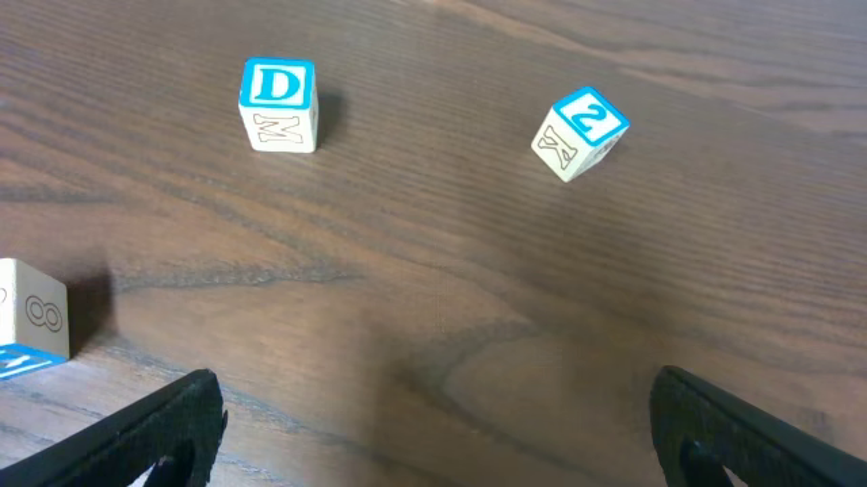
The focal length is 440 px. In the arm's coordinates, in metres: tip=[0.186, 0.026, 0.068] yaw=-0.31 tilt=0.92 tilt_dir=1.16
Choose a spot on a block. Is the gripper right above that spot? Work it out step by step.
Block: pixel (583, 129)
Spot straight below the gripper: (401, 432)
Error right in the image ~ 0.077 m
Error up in the image ~ 0.129 m
Image right, in the arm's axes = (cos(yaw), sin(yaw)) = (cos(-0.31), sin(-0.31)) = (0.952, -0.305)
Image up, in the arm's axes = (-sin(yaw), cos(yaw)) = (0.305, 0.952)
Move = error right * image right + error up * image up = 0.077 * (0.952, -0.305) + 0.129 * (0.305, 0.952) = (0.113, 0.099) m
New position = tip + move = (0.186, 0.026) + (0.113, 0.099) = (0.299, 0.125) m
Length of the move = sqrt(0.113**2 + 0.099**2) = 0.150 m
Lined up (within 0.02 m)? 0.150 >= 0.02, so no
